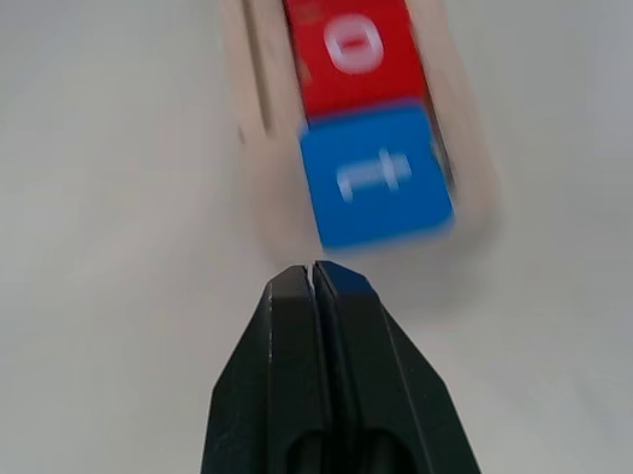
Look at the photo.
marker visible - no
